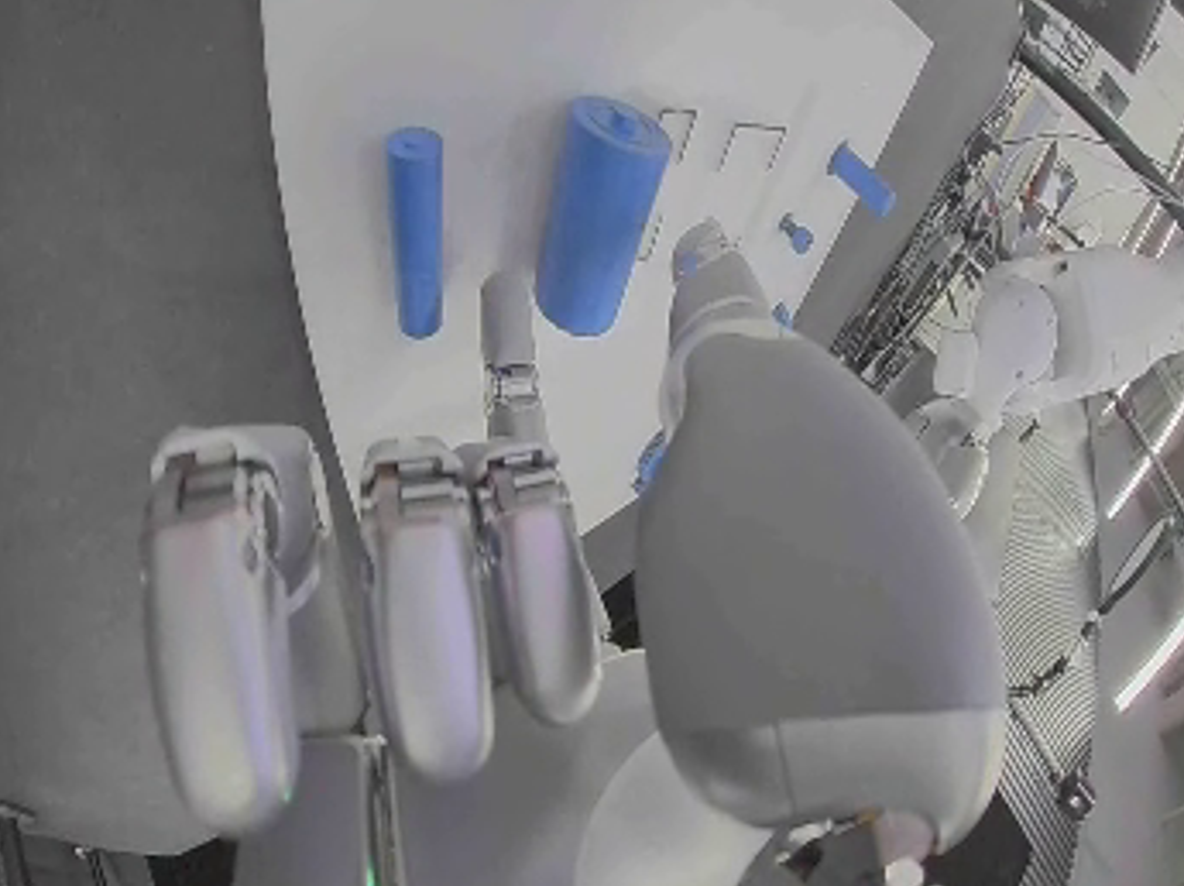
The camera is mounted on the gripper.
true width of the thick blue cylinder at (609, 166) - 3.0 centimetres.
